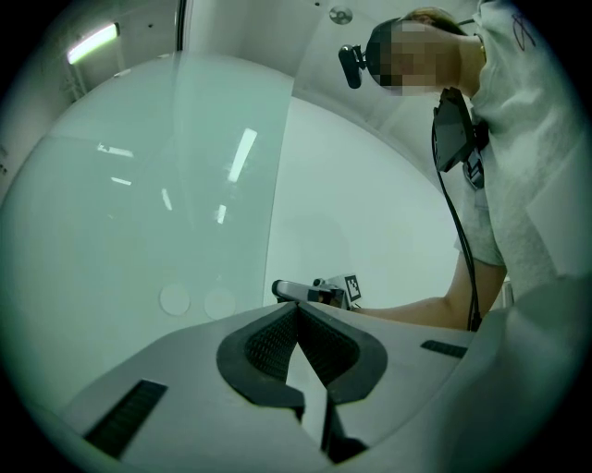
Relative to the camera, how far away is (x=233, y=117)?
570mm

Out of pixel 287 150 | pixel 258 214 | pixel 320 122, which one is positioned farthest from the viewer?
pixel 320 122

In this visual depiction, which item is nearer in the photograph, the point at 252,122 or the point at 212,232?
the point at 212,232

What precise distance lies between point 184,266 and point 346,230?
556 mm

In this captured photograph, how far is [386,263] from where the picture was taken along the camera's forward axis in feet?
1.808

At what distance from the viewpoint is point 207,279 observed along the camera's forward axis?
1.087ft

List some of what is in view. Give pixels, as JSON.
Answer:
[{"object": "door", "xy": [140, 204]}]

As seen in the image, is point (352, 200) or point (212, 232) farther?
point (352, 200)

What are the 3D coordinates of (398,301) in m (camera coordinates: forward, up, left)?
(0.523, -0.307, -0.471)

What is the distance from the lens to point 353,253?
1.674 feet

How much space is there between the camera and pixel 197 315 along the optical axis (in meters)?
0.292

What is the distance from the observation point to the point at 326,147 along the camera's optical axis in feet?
2.188

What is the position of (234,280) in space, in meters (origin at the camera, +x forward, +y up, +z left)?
(0.356, -0.125, 0.169)

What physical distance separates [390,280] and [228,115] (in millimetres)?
1147

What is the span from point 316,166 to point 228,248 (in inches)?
19.73

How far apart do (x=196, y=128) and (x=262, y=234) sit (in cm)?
59.7

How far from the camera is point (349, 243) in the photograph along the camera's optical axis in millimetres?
516

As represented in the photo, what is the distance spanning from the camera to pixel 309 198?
0.522 metres
